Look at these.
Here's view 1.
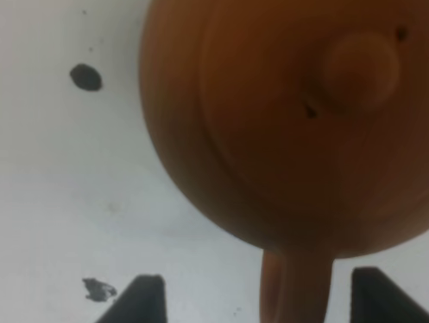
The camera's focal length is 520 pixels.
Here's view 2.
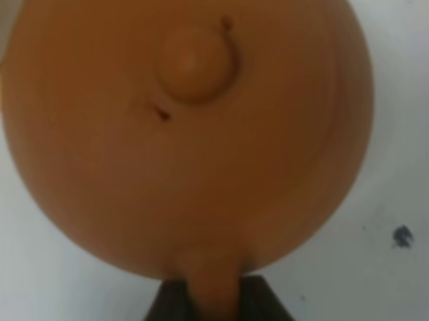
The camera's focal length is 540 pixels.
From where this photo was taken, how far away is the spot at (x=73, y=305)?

around 17.6 centimeters

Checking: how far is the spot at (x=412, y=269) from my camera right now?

around 19.4 centimeters

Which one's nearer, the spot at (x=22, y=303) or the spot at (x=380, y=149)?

the spot at (x=22, y=303)

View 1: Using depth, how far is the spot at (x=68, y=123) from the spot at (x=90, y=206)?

around 3.0 centimeters

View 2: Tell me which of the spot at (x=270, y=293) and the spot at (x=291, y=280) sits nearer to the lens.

the spot at (x=270, y=293)

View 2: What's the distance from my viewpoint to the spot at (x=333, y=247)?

around 19.1 centimeters

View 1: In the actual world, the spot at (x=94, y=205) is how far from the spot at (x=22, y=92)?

around 4.5 centimeters

